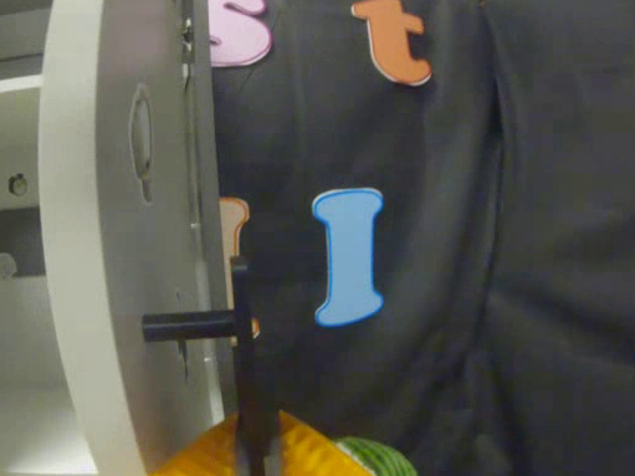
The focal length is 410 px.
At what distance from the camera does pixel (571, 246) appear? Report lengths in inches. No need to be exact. 20 in
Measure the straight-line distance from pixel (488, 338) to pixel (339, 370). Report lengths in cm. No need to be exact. 27 cm
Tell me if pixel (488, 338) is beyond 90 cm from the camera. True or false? false
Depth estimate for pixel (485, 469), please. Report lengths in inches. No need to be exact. 23 in
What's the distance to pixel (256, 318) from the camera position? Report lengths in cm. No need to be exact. 50 cm
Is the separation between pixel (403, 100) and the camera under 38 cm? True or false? false
